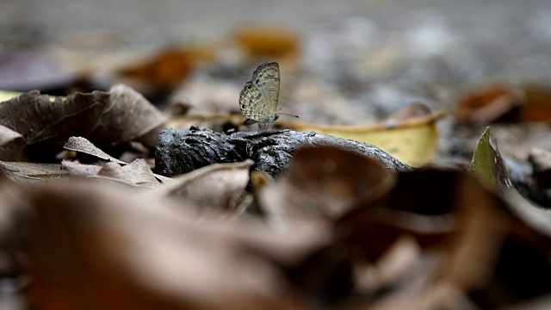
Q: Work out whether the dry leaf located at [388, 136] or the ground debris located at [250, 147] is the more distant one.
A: The dry leaf.
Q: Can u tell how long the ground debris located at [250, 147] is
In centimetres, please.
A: About 5.6 cm.
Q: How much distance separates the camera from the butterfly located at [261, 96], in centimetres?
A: About 27.9 cm.
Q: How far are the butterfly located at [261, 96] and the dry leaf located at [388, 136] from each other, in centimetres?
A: About 4.7 cm.
